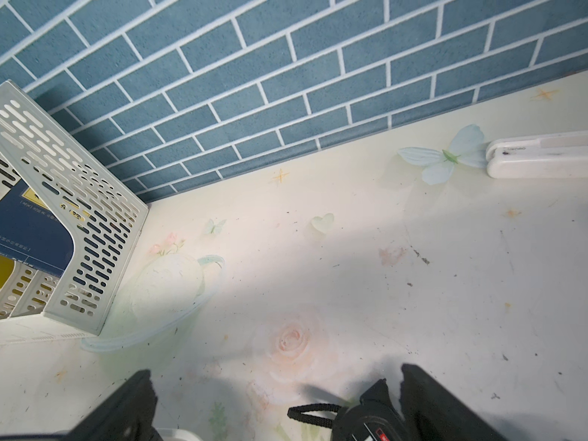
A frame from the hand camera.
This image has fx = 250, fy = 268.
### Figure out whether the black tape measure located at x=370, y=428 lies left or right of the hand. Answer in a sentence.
From the hand's current position, the black tape measure located at x=370, y=428 is to the right.

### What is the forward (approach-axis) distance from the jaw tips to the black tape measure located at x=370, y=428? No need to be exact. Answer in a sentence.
The fingertips would come level with the black tape measure located at x=370, y=428 after a forward move of 5 cm.

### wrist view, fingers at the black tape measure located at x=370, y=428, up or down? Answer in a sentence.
In the gripper's camera frame, the direction toward the black tape measure located at x=370, y=428 is down.

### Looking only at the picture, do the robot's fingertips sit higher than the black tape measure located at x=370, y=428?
Yes.

